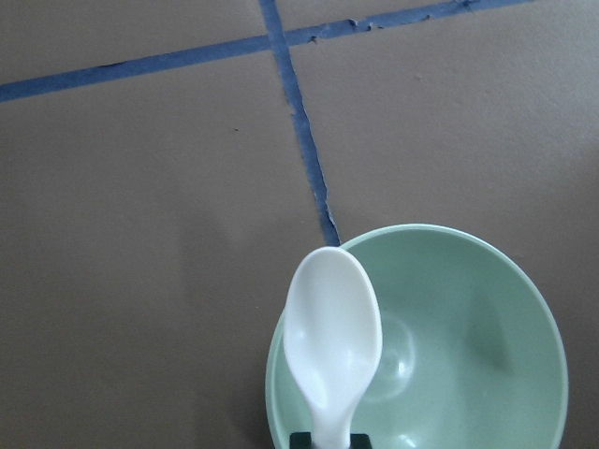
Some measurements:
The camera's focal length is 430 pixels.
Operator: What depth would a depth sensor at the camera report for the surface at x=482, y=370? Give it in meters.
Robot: About 0.233 m.
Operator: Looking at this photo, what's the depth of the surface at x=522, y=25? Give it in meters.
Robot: About 0.282 m.
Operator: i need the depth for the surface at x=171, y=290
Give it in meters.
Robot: About 0.231 m.
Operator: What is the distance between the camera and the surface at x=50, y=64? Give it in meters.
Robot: About 0.241 m.
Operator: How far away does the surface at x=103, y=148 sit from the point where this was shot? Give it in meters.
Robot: About 0.238 m.
